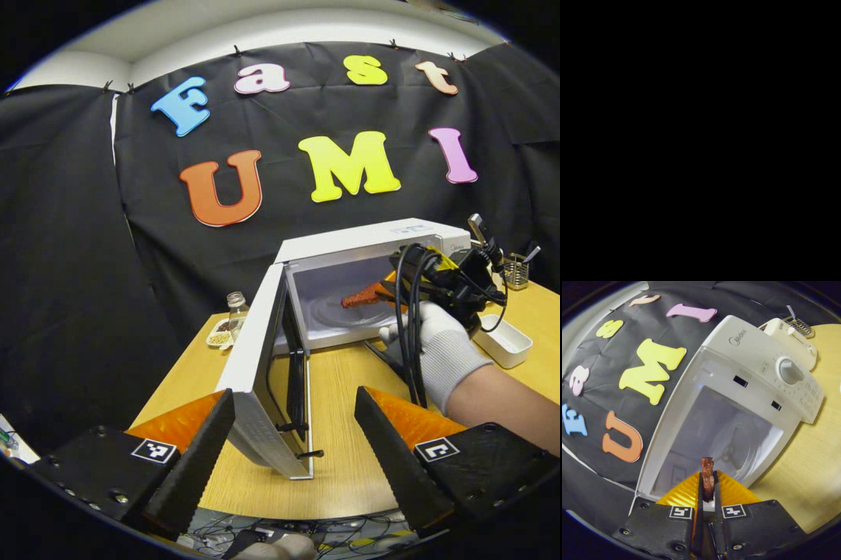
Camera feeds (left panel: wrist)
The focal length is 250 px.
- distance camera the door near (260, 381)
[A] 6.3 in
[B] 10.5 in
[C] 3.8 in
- [A] 6.3 in
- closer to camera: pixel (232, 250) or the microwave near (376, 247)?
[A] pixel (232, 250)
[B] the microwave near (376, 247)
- [B] the microwave near (376, 247)
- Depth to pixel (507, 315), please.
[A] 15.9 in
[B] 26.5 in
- [A] 15.9 in
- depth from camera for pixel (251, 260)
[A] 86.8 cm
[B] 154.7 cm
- [A] 86.8 cm
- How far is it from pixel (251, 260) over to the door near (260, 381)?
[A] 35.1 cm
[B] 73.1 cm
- [B] 73.1 cm
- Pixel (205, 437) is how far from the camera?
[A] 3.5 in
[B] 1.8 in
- [A] 3.5 in
